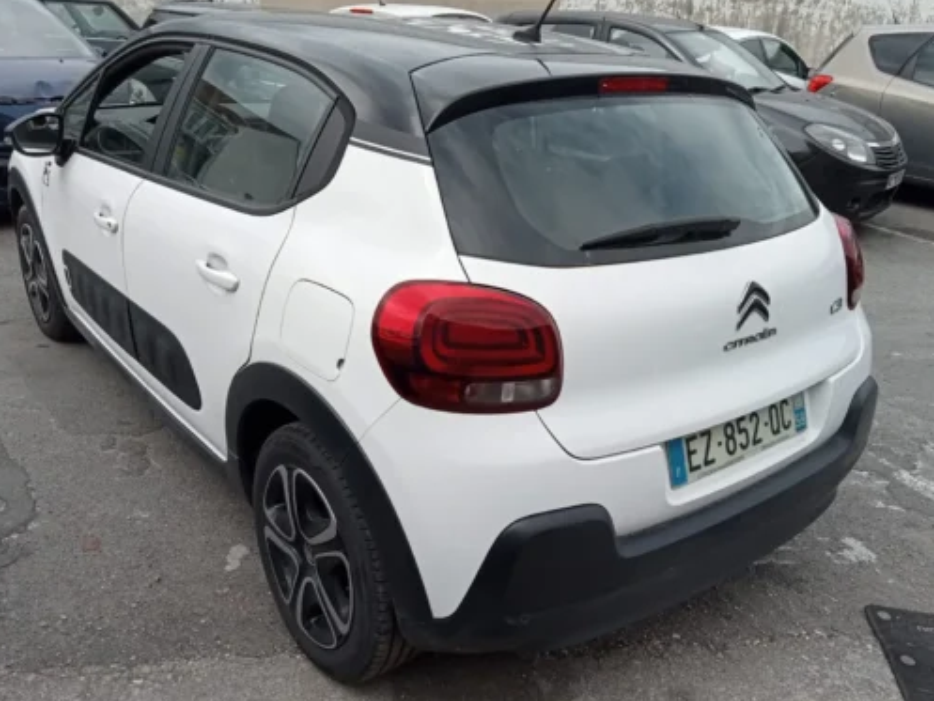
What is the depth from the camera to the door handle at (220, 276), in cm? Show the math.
Opposite edges: (196, 264), (239, 286)
Actual span across the view ≈ 12.0 cm
Apparent span = √((239 - 196)² + (286 - 264)²) = 48 px
Focal length ≈ 910 px
Depth = focal length × actual span / apparent span = 910 × 12.0 / 48 = 227.5 cm
